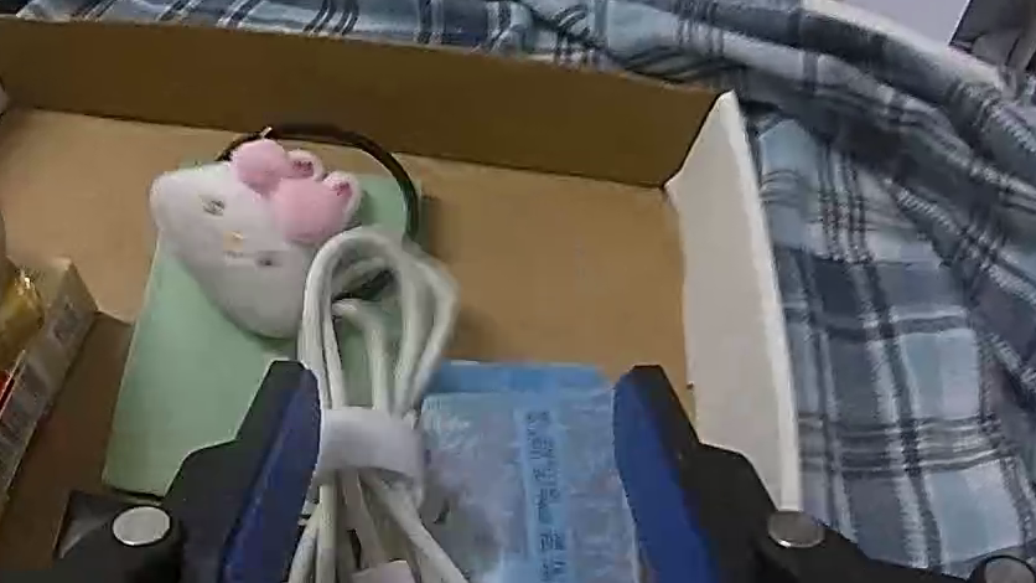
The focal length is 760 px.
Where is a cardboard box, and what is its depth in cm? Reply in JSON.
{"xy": [595, 222], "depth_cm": 21.5}
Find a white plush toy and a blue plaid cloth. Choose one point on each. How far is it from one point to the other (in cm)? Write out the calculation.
White plush toy: at (244, 222), depth ≈ 16.6 cm
Blue plaid cloth: at (1015, 367), depth ≈ 17.7 cm
Gap across the image ≈ 21.8 cm
Depth gap = 17.7 - 16.6 = 1.1 cm
Distance = sqrt(gap across the image^2 + depth gap^2) = sqrt(21.8^2 + 1.1^2) = 21.8 cm
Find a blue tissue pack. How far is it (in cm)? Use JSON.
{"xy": [526, 502], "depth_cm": 13.4}
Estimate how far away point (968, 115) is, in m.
0.201
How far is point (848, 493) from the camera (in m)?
0.161
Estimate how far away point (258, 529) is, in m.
0.083
